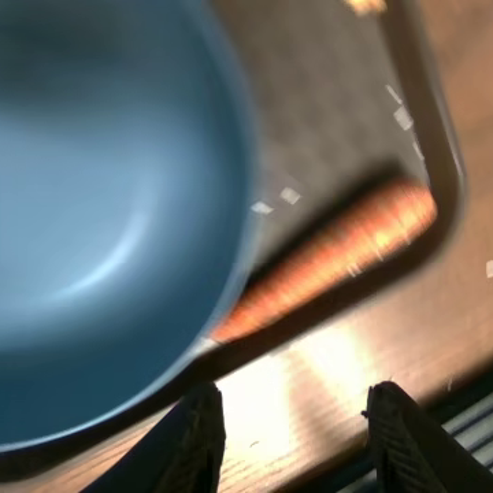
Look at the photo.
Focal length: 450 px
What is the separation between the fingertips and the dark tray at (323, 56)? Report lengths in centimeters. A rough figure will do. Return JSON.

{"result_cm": 17}

